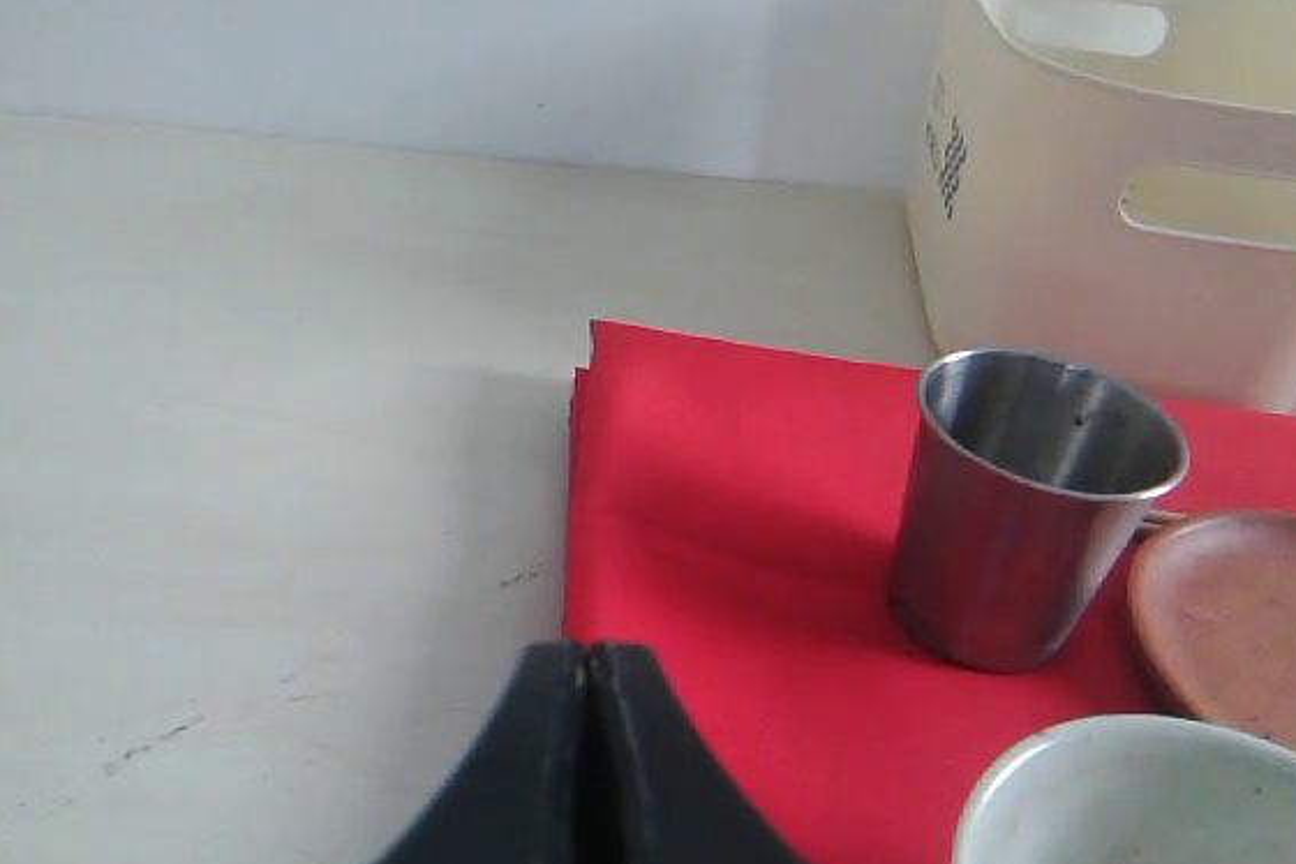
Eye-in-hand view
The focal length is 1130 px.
how long the cup near (1026, 509) is, in millimetres?
About 99mm.
Tell me the distance between the camera and the cup near (1026, 509). Give it in millimetres.
About 316mm.
